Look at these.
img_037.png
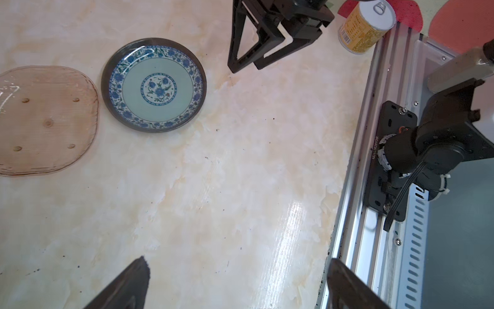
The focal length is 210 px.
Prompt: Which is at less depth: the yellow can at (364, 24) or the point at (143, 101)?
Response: It's the point at (143, 101).

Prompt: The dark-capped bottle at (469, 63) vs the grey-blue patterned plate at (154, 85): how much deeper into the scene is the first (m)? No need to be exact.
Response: 0.05 meters behind.

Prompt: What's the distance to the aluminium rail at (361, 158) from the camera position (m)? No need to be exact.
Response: Somewhere near 0.38 meters.

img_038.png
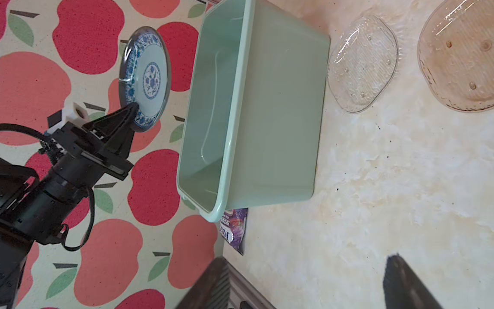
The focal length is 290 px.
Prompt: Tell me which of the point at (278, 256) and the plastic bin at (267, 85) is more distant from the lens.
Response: The point at (278, 256) is farther.

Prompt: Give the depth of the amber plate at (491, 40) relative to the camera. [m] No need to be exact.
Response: Roughly 0.27 meters from the viewpoint.

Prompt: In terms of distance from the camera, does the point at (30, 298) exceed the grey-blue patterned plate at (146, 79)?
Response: yep

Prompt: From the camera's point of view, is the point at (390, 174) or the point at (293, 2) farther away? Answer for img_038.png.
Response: The point at (293, 2).

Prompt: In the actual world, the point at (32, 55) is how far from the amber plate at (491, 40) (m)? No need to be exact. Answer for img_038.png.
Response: Just about 0.87 meters.

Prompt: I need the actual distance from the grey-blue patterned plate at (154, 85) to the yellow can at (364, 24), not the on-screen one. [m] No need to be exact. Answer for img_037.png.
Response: Roughly 0.38 meters.

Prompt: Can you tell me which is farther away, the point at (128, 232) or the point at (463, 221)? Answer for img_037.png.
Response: Looks like the point at (463, 221).

